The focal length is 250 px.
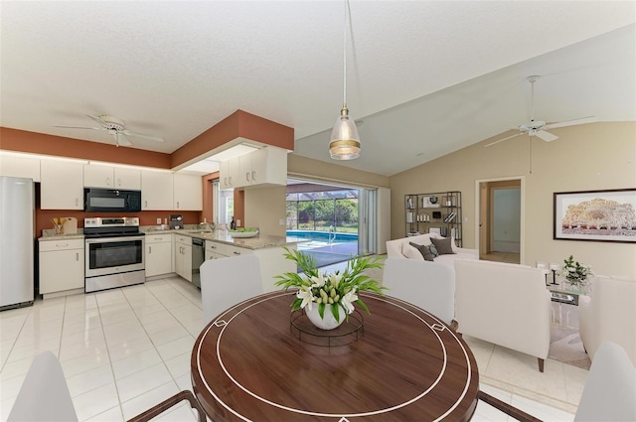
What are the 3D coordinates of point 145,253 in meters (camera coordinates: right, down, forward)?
(-3.01, 0.75, 4.37)

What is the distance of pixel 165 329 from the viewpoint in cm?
274

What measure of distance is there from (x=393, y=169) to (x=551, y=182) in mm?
3559

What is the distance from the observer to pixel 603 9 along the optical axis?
1536 mm

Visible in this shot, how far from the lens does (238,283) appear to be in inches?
74.9

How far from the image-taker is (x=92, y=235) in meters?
3.89

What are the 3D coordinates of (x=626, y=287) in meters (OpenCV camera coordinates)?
(2.09, 0.52, 1.70)

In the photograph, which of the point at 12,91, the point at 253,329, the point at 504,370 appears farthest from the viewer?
the point at 12,91

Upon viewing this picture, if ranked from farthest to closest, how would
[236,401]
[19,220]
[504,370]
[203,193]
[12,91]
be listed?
[203,193]
[19,220]
[12,91]
[504,370]
[236,401]

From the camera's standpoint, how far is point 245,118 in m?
2.92

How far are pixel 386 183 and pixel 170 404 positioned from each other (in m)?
7.84

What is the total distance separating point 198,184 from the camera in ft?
17.5

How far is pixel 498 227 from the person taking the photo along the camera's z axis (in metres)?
8.57

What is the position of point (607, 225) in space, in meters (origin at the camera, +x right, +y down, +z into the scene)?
(5.71, 0.29, 4.93)

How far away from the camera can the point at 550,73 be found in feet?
11.2

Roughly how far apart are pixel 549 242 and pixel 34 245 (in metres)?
9.29

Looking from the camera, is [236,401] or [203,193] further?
[203,193]

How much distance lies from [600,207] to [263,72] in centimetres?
681

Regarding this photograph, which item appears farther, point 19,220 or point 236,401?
point 19,220

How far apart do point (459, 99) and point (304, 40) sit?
336cm

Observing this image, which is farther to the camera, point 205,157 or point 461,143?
point 461,143

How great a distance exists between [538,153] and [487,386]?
5946 millimetres

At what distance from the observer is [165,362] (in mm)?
2145
